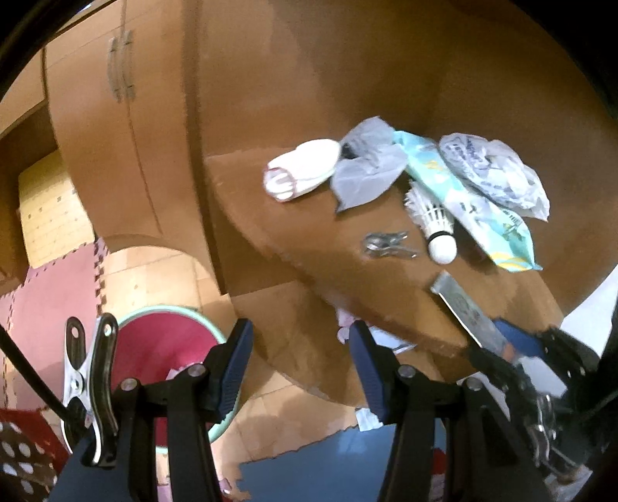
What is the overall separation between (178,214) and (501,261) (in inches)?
23.07

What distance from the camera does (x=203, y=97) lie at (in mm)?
198

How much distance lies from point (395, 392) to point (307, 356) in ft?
1.33

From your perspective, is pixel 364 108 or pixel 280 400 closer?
pixel 364 108

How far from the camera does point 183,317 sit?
336mm

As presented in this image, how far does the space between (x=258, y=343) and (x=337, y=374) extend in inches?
6.69

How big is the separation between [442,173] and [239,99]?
22.2 centimetres

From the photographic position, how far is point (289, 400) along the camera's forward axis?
0.47 m

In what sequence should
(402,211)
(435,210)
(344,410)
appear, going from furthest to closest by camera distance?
(344,410)
(402,211)
(435,210)

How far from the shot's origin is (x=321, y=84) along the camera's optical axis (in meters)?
0.24

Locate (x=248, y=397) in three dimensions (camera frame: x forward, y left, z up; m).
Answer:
(0.456, 0.136, -0.333)

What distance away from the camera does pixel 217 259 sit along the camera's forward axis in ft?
1.34

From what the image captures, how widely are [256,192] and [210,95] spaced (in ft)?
0.41

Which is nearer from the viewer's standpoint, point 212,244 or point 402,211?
point 402,211

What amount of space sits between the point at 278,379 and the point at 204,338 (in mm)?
224

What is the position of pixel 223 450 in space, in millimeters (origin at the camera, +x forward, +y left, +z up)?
(357, 182, -434)

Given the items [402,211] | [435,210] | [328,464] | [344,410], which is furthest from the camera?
[344,410]

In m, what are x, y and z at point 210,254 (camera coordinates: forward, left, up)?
(0.392, 0.171, -0.004)

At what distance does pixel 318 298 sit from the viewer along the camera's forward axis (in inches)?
20.73

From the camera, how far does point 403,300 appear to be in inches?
6.28

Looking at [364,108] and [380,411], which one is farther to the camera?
[364,108]

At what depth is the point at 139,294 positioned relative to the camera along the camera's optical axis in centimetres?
56.7

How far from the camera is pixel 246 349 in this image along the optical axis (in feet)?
0.33
